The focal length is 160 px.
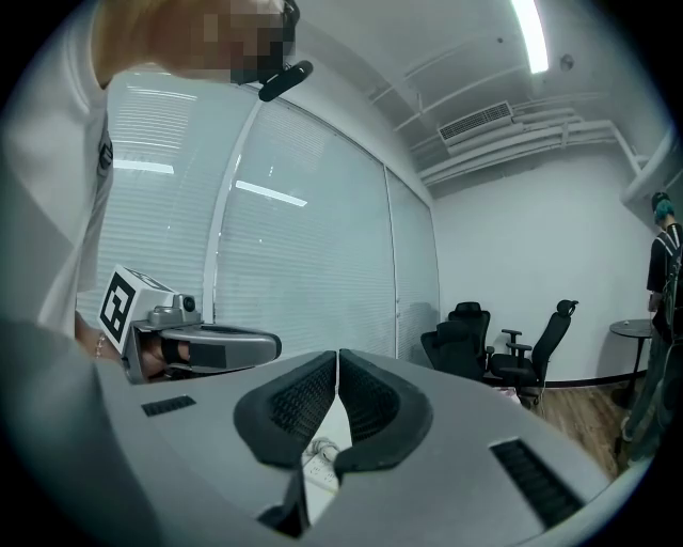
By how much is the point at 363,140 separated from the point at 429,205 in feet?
4.57

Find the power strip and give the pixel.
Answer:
(319, 462)

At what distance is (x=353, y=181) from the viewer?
3.292 feet

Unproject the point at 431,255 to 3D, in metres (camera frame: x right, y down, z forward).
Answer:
(1.105, -0.176, 1.808)

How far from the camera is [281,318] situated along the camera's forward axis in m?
0.61

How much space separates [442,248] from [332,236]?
75.14 inches

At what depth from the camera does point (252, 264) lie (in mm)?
560

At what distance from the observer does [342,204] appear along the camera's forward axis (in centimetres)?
90.4

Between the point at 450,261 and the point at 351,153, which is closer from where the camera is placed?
the point at 351,153

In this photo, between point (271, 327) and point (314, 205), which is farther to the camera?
point (314, 205)

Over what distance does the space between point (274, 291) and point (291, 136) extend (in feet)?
2.74

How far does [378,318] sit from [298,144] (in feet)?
3.74

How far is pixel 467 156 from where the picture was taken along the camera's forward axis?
136.4 cm

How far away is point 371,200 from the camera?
3.633 ft

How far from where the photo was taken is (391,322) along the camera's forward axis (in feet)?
3.53

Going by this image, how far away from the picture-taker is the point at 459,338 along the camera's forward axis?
1.13 meters

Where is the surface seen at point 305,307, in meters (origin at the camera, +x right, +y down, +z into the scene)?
(-0.155, 0.161, 0.683)

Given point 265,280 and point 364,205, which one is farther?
point 364,205
